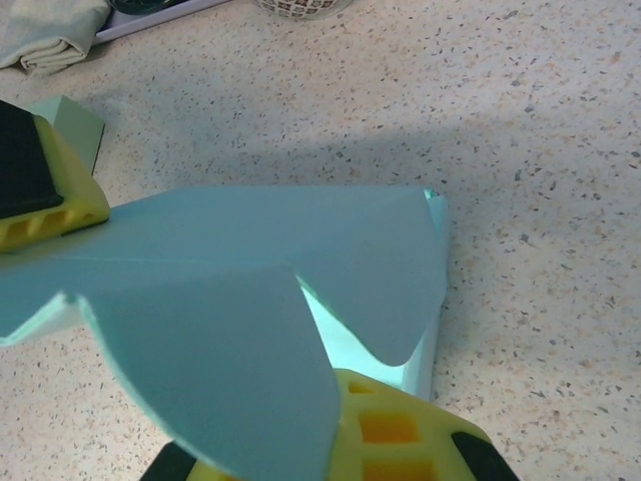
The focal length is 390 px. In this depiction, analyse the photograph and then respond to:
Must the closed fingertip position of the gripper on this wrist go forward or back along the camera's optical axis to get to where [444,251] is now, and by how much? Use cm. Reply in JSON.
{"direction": "forward", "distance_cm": 8.9}

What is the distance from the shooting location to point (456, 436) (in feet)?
0.198

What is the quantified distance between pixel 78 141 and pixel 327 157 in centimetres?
22.1

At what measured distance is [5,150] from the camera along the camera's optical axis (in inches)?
4.56

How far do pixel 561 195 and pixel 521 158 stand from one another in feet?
0.086

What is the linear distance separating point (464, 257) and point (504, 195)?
0.036 metres

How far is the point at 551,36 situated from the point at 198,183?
0.229 meters

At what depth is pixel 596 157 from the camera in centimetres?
17.8

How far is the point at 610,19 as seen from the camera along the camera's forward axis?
0.192 metres

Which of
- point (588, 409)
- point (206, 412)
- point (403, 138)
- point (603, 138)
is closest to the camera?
point (206, 412)

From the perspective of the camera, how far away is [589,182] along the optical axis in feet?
0.580

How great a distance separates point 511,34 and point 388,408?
0.725 ft

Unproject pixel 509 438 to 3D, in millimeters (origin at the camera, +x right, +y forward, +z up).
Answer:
(79, 163, -82)

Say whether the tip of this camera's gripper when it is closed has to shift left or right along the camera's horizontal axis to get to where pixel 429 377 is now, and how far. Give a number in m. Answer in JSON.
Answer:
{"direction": "right", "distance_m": 0.047}

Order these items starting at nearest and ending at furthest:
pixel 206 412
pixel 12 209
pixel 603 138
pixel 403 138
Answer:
pixel 206 412 < pixel 12 209 < pixel 603 138 < pixel 403 138

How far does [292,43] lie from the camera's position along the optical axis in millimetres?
276

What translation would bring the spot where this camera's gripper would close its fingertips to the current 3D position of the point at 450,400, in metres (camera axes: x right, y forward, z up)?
(0.057, 0.083, -0.036)

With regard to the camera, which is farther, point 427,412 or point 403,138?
point 403,138

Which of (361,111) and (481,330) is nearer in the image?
(481,330)

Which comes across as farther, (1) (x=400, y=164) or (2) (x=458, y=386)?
(1) (x=400, y=164)

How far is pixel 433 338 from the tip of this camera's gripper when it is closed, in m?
0.100

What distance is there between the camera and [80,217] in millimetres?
133

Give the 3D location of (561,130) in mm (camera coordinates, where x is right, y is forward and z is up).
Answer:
(116, 188, 55)

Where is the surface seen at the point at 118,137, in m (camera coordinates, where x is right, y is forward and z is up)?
(-0.172, 0.330, 0.090)

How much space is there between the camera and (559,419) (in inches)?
6.23

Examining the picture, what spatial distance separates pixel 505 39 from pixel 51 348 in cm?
36.9

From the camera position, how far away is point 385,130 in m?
0.227
